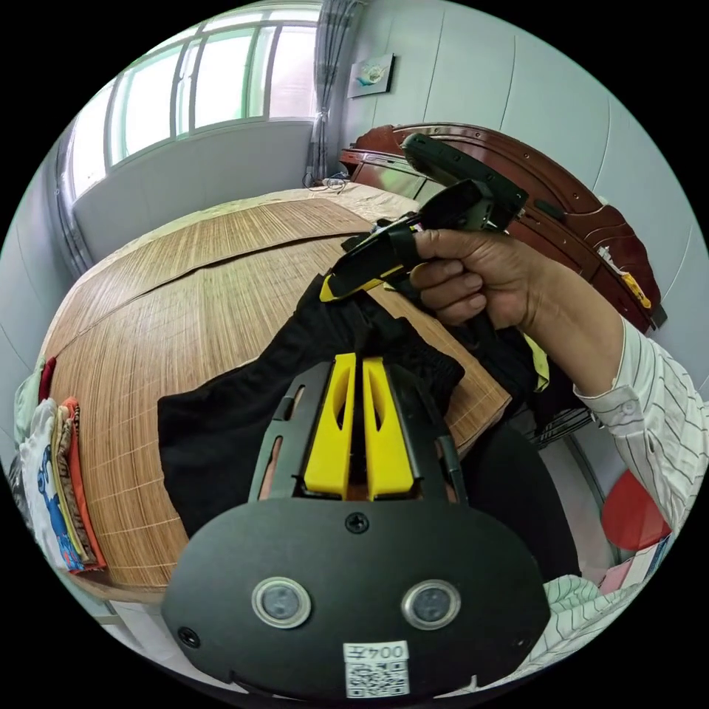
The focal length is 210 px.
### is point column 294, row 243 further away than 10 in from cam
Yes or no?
yes

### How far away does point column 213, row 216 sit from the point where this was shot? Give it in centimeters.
95.4 cm

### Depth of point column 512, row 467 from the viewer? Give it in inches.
12.2 in

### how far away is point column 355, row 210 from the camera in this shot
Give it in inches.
42.6 in

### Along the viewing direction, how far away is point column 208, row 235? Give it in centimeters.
76.3 cm

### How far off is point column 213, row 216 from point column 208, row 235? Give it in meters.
0.417 m

